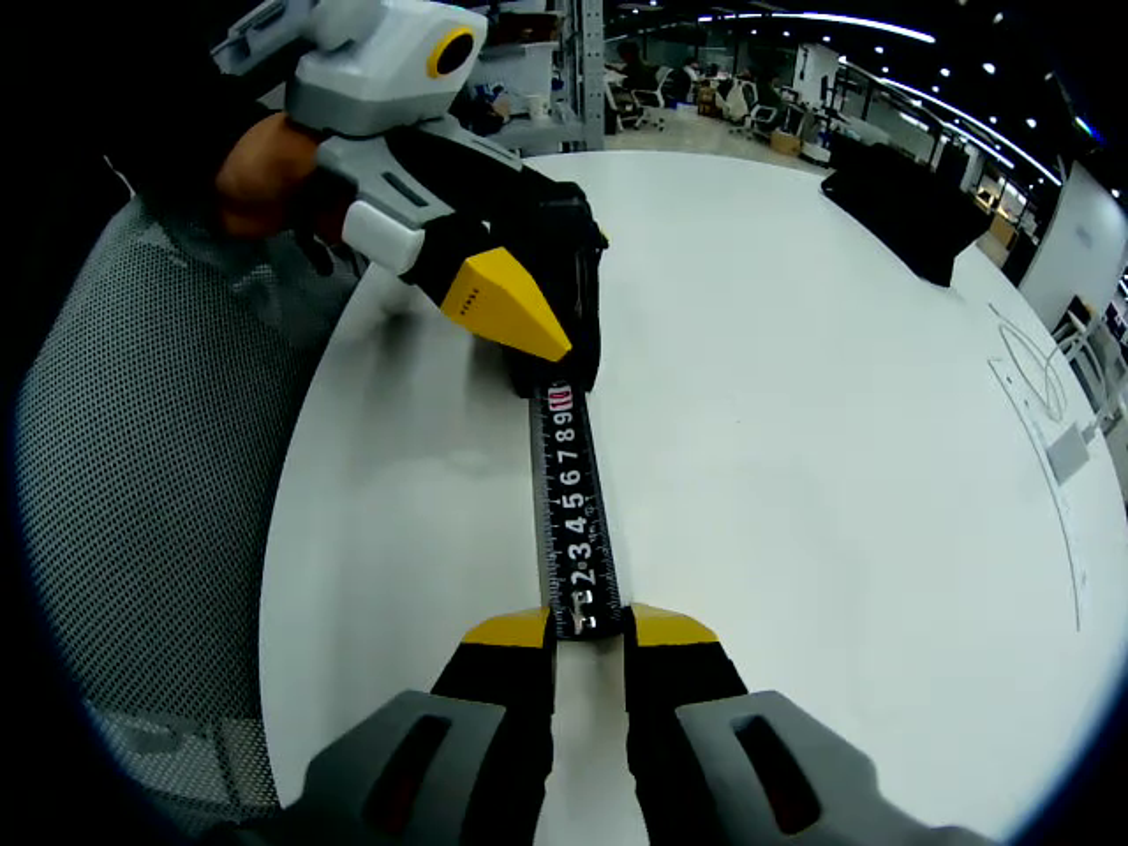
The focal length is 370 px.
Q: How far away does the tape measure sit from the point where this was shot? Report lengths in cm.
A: ~13 cm
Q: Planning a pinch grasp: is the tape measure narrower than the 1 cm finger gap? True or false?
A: false
